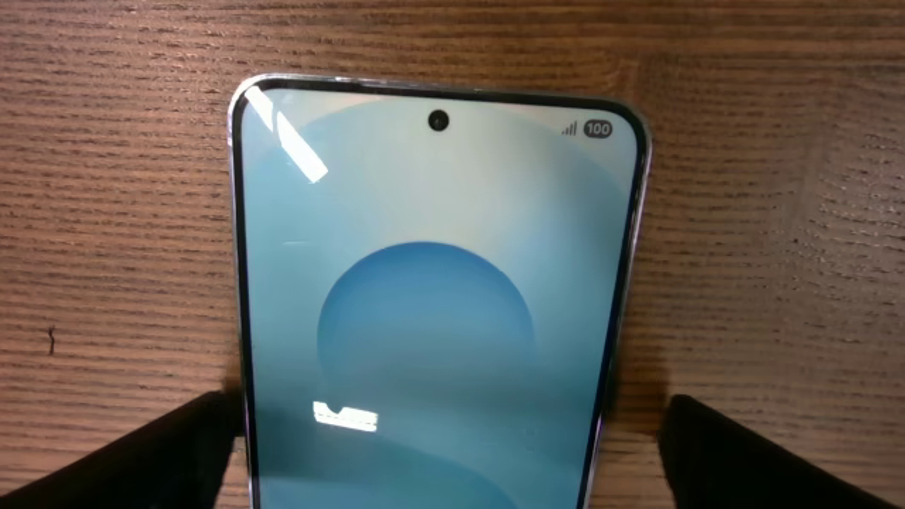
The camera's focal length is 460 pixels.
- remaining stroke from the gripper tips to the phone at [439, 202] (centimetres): 1.0
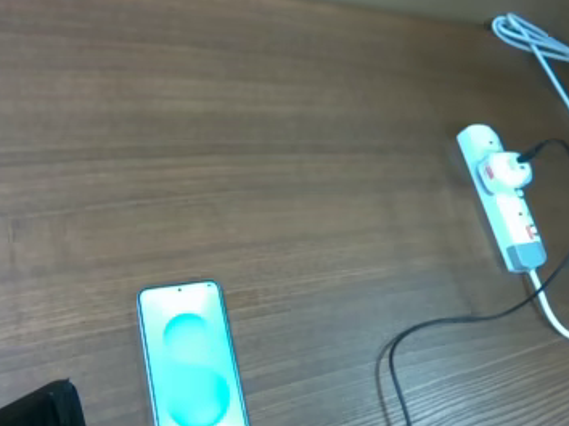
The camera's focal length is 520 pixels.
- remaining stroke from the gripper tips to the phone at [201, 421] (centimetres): 22.9
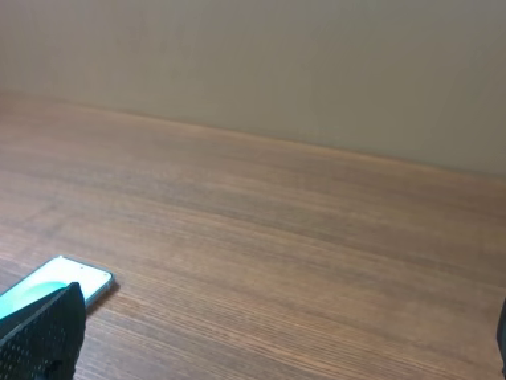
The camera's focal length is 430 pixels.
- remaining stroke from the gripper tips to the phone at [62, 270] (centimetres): 22.0
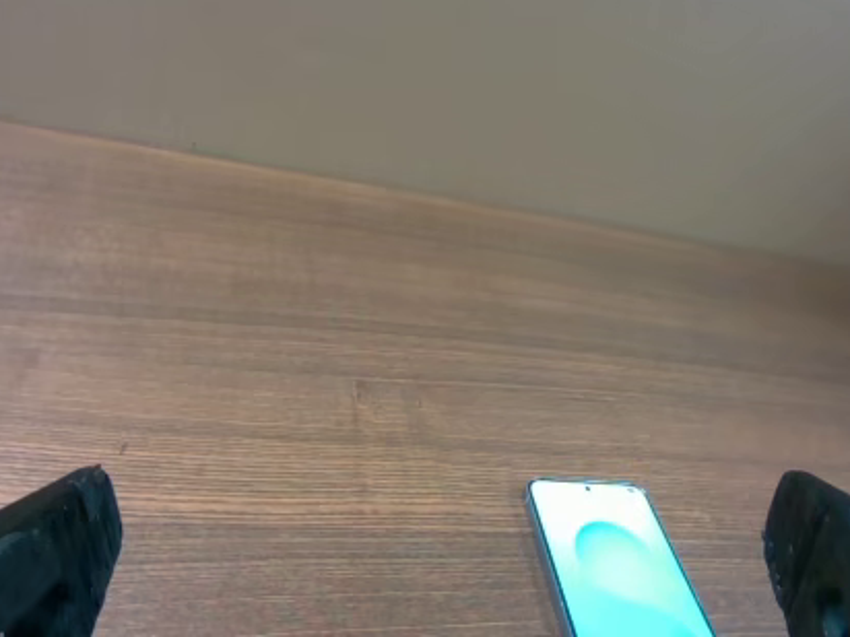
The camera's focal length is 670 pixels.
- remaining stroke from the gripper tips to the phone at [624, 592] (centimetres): 13.5
